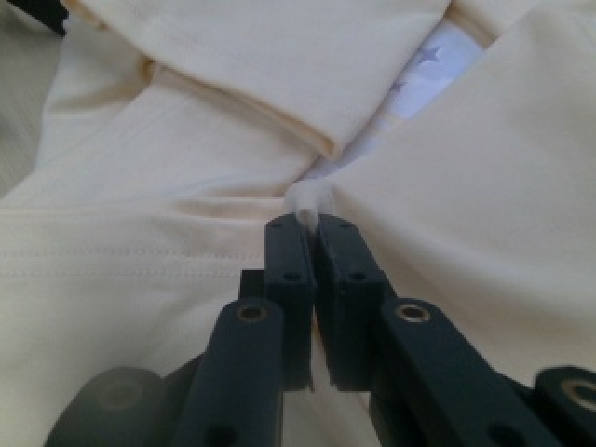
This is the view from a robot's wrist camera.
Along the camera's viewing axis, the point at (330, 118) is 15 cm out.
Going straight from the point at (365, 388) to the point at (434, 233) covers 5 cm.
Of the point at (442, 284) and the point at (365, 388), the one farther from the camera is the point at (442, 284).
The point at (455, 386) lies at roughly 6 cm from the camera.
